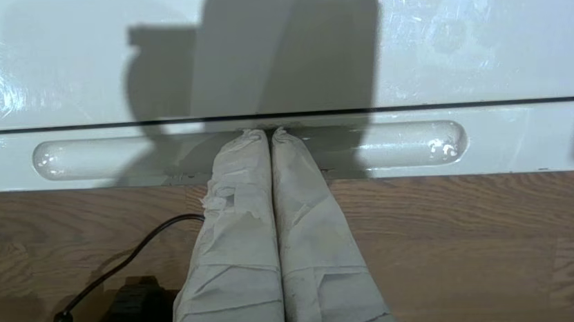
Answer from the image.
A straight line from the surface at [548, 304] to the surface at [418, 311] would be 20.4 cm long.
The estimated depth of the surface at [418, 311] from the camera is 78.5 cm.
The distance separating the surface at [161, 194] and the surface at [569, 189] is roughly 63.4 cm.
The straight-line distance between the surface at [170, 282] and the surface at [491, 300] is 54.2 cm.
